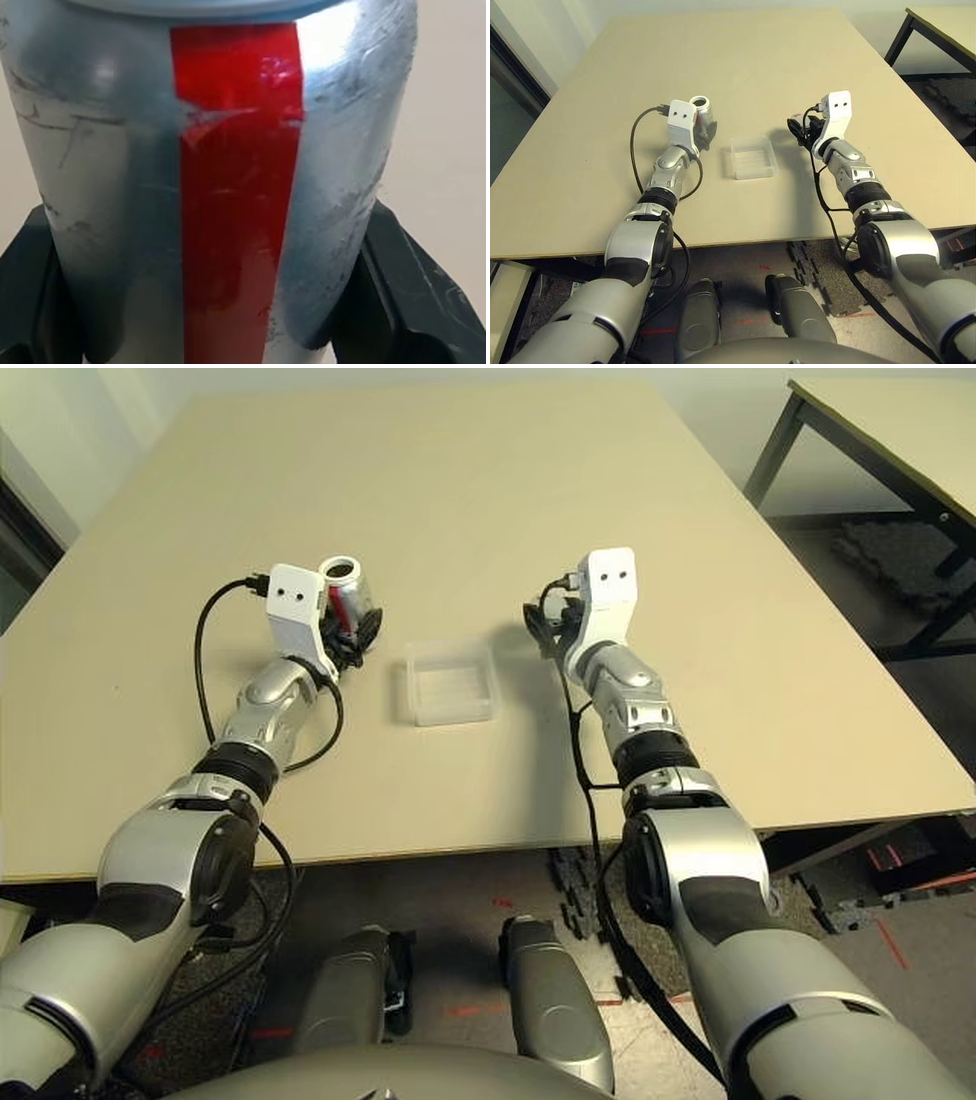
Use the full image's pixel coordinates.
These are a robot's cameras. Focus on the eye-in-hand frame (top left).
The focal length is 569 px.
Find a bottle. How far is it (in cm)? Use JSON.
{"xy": [217, 167], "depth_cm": 6.2}
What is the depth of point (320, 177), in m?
0.066
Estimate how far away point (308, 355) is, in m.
0.097
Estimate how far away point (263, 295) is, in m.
0.078
